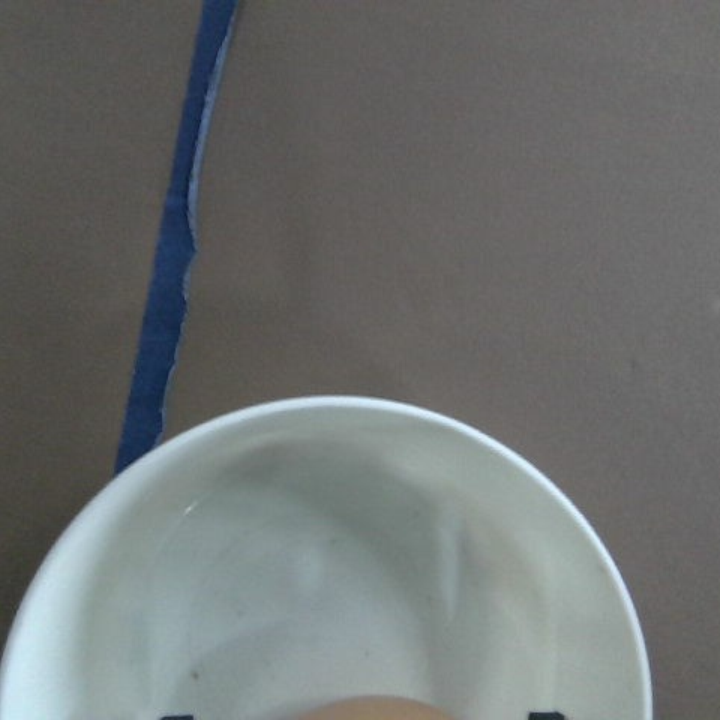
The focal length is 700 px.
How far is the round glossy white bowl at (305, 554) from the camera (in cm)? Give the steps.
Real span ≈ 12.8 cm
Opposite edges: (47, 558), (609, 558)
Span in the image = 609 − 47 = 562 px
Depth = focal length × real span ÷ span in the image = 700 × 12.8 ÷ 562 = 15.9 cm
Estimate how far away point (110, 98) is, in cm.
17.1
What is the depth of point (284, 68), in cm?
17.5
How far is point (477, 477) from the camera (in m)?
0.163
